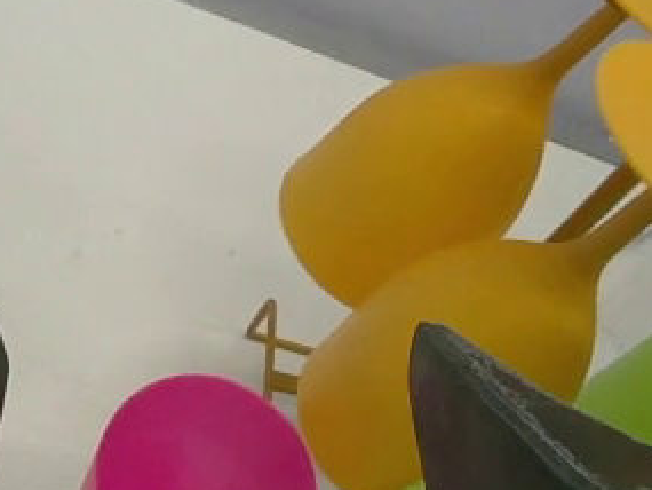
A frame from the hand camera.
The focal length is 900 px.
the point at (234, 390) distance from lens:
34.0 centimetres.
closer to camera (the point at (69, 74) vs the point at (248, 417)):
The point at (248, 417).
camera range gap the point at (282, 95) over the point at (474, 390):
58.4 centimetres.
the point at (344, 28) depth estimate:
76.8 centimetres.
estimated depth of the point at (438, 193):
32.7 centimetres.
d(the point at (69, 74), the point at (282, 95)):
16.6 centimetres.
